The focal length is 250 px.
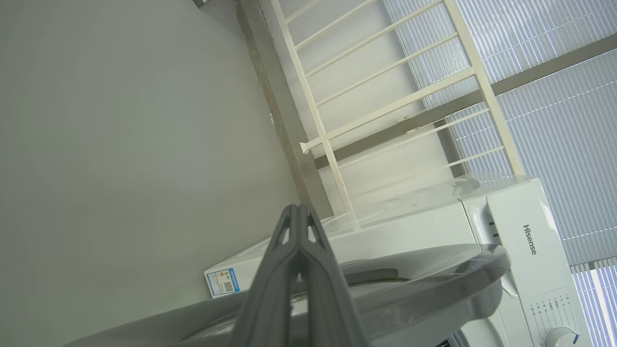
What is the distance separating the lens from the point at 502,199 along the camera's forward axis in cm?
38.9

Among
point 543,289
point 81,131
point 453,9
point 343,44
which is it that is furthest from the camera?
point 343,44

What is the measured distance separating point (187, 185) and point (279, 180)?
51.0 centimetres

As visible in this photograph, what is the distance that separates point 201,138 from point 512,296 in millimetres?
897

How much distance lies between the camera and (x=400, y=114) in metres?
1.10

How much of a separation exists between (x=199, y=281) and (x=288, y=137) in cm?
78.7

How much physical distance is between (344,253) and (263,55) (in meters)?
1.17

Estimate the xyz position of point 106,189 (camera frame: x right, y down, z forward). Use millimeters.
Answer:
(-454, 37, 525)

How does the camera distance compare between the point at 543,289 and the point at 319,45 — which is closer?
the point at 543,289

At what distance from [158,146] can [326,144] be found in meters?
0.71

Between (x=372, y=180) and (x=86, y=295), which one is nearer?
(x=86, y=295)

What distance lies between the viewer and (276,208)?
1076 millimetres

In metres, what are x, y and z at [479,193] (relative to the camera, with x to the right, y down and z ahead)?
(0.301, 0.036, 0.423)

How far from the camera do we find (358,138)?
1183 millimetres

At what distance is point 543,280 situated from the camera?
380 millimetres

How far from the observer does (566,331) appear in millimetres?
367

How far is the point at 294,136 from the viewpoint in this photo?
1.26 m

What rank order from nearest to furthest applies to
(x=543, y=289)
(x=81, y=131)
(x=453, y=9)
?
(x=543, y=289), (x=81, y=131), (x=453, y=9)

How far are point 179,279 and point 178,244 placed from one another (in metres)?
0.09

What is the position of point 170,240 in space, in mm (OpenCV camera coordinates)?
(-358, 174, 621)

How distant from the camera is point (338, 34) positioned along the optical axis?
110.6 cm

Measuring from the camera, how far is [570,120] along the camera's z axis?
89.2 centimetres
